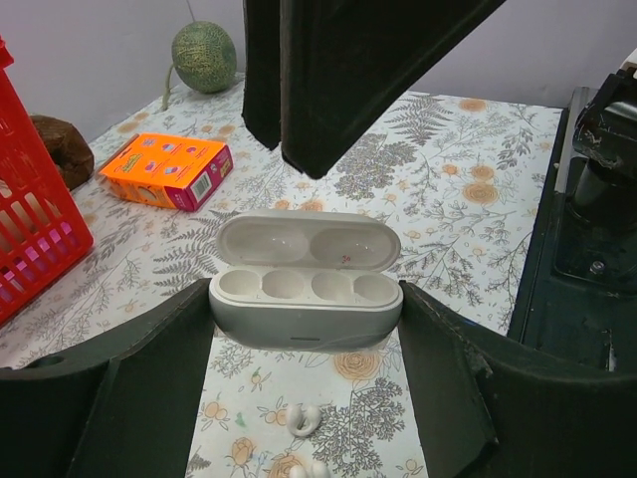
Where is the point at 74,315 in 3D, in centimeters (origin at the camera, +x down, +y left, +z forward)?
(7.7, 25.2, 41.2)

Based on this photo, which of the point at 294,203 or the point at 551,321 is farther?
the point at 294,203

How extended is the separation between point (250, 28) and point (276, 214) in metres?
0.066

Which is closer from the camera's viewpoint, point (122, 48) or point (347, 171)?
point (347, 171)

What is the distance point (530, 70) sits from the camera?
59.9 centimetres

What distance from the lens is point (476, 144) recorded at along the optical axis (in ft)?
1.746

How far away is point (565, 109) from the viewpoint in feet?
1.856

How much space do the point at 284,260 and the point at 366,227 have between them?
3.4 centimetres

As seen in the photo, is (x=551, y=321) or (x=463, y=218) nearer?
(x=551, y=321)

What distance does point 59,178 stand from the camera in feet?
1.350

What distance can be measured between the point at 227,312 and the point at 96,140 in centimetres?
69.7

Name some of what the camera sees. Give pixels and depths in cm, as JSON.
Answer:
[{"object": "open white case", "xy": [304, 300], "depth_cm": 12.6}]

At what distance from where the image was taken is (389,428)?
0.965ft

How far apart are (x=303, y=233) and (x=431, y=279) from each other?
0.904ft

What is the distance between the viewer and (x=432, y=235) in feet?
1.399

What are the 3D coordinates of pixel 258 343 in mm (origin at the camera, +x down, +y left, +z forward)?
(34, 18, 131)

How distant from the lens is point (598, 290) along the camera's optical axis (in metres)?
0.353

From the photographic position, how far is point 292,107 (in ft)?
0.297
